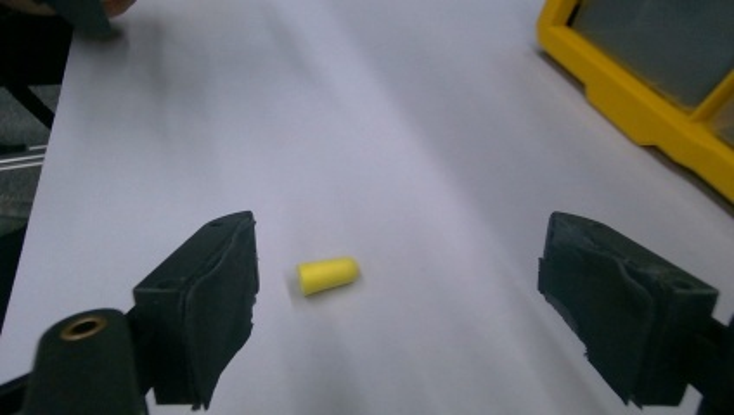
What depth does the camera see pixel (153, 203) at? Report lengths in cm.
Depth: 17.5cm.
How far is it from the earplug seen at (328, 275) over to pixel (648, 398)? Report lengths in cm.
I get 10.3cm.
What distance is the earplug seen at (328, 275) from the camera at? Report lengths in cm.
The camera is 14.6cm from the earplug seen at (328, 275).
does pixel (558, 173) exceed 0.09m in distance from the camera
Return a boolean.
True
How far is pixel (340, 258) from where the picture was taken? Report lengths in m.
About 0.153m from the camera.
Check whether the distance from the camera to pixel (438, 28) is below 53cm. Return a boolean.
True
